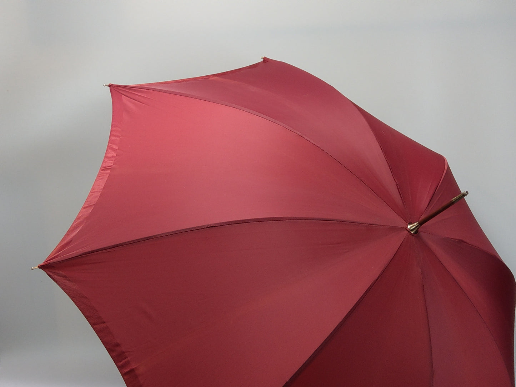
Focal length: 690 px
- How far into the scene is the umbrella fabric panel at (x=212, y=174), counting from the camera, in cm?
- Looks like 101.8 centimeters.
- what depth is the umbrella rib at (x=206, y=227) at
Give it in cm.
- Roughly 97.9 centimeters from the viewpoint.
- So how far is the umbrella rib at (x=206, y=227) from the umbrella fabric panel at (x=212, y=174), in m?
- I get 0.086 meters.
